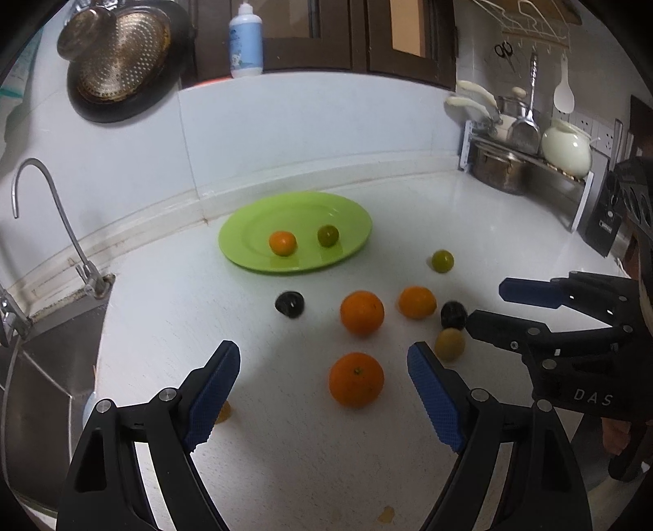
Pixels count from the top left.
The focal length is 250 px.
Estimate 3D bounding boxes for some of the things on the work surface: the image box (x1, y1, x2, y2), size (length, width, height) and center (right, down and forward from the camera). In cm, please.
yellow-brown round fruit: [397, 286, 437, 320], [3.6, 2.1, 2.9], [8.6, 3.9, 22.8] cm
black round fruit: [275, 291, 304, 319], [2.5, 1.9, 2.3], [-3.5, 4.1, 23.6] cm

